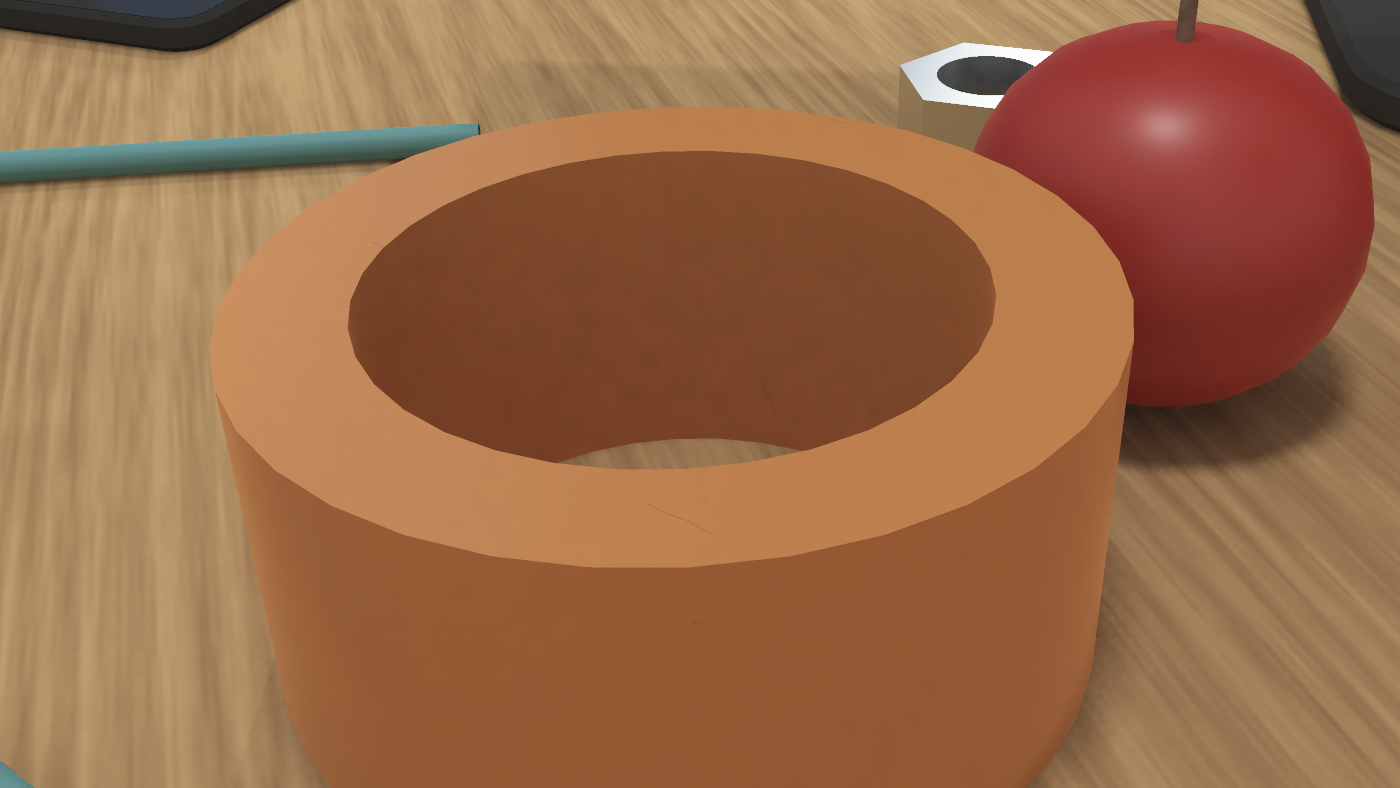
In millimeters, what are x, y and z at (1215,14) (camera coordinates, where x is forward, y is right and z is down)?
(400, 125, -92)

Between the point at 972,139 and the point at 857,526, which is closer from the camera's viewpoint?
the point at 857,526

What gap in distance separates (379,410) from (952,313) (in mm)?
78

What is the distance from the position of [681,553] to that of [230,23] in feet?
0.982

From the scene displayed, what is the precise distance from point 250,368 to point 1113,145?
0.119m

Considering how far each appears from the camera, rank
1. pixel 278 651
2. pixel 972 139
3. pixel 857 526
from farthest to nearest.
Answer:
pixel 972 139 → pixel 278 651 → pixel 857 526

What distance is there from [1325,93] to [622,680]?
0.141 m

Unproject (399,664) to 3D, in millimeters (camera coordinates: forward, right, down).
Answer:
(167, -30, 27)

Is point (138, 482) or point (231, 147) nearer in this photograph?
point (138, 482)

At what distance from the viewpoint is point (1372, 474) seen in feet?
0.785

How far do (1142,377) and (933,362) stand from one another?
36 mm

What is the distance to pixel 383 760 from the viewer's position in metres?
0.178

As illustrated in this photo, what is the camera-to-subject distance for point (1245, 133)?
0.222 meters

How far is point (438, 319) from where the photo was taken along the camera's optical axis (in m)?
0.220

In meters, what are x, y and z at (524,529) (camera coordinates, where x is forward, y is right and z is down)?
(0.155, -0.017, 0.013)

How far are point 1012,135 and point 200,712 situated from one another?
136 mm

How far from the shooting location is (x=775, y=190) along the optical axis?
22.7cm

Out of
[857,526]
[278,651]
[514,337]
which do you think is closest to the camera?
[857,526]

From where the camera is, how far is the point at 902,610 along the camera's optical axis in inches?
6.27

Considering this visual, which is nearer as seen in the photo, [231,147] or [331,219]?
[331,219]

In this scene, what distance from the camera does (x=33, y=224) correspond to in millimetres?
323

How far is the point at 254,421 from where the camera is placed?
0.567ft

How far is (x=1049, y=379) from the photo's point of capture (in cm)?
17.5
